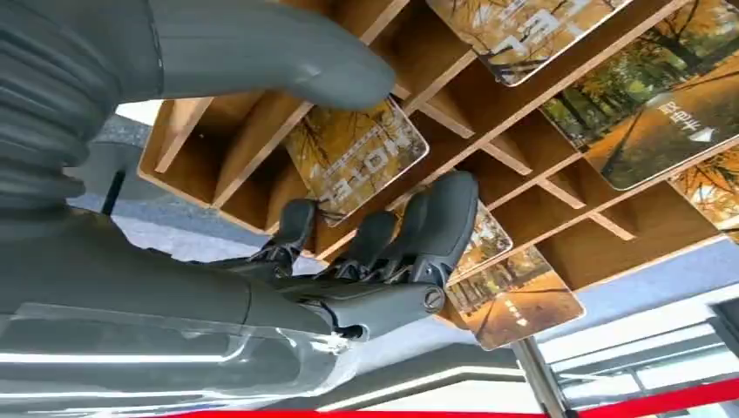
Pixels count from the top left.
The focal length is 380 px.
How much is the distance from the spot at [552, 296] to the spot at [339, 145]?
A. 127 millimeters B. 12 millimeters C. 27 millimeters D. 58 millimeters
A
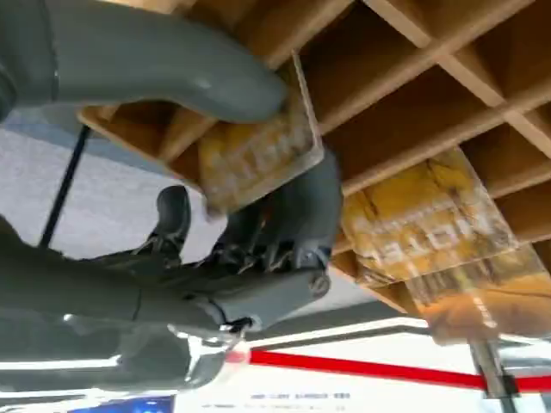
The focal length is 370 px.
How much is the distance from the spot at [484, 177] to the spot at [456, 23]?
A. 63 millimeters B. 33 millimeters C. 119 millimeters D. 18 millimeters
A
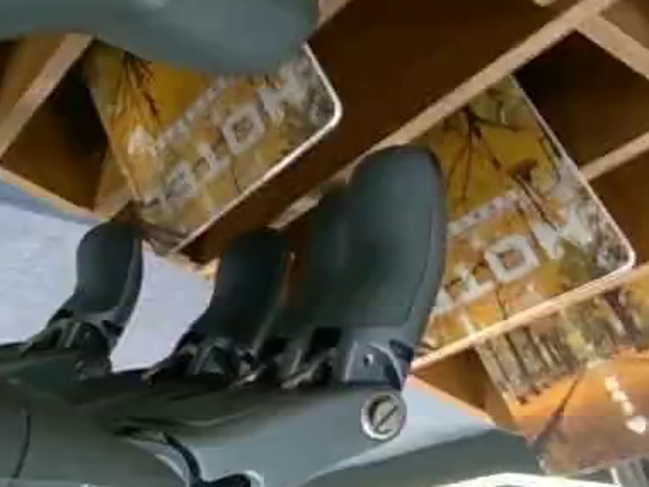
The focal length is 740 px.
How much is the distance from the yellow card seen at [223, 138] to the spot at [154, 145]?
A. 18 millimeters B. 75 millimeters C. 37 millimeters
A
